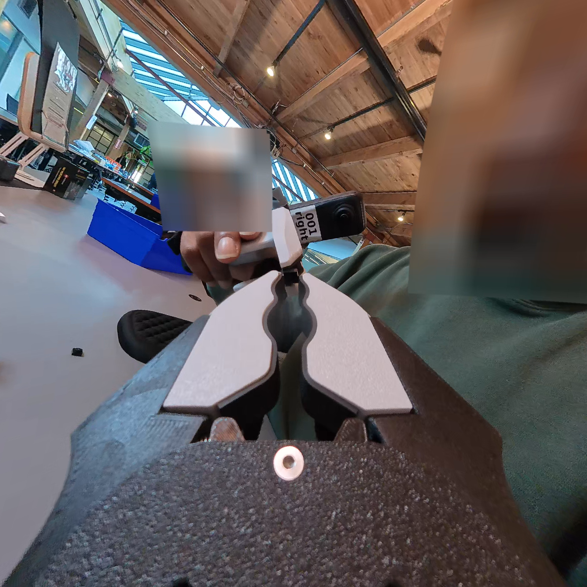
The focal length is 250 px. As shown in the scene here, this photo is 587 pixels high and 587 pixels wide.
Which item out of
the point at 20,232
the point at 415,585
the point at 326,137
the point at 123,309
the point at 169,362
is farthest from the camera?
the point at 326,137

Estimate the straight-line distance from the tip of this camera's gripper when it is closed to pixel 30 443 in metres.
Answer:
0.200

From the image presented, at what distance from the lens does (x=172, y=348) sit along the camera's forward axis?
7.9 centimetres

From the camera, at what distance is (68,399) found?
20.1cm

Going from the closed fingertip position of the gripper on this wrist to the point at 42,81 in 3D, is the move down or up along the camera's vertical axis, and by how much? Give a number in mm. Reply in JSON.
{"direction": "up", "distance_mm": 663}

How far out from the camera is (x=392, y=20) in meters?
2.315

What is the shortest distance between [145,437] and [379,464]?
0.170 ft

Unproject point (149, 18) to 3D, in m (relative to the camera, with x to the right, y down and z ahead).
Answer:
(-2.178, -4.168, 3.737)

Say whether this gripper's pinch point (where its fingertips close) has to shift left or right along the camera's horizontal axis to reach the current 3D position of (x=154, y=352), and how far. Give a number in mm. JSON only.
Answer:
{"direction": "left", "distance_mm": 168}

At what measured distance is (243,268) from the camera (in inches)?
8.58

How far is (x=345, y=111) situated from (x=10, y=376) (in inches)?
183.08

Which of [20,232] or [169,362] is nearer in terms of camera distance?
[169,362]

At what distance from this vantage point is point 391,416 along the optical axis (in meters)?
0.062

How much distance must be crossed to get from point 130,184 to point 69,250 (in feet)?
12.086

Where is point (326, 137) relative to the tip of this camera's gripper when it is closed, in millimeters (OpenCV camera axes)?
(624, -2892, 4435)

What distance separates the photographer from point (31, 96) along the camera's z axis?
75.4 cm

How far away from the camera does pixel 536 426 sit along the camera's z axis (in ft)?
0.636

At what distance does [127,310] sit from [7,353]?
185 millimetres

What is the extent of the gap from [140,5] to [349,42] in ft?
11.109

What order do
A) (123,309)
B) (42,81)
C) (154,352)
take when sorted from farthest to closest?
(42,81) > (123,309) > (154,352)

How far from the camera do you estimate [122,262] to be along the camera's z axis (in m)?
0.603

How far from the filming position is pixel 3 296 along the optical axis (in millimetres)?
267

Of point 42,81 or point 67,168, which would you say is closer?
point 42,81

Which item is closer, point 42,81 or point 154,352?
point 154,352

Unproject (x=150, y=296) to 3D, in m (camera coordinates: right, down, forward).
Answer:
(-0.286, 0.005, 0.494)

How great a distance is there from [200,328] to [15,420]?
7.44 inches

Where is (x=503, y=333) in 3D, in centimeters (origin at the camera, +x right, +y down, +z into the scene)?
(20.5, 3.9, 24.0)
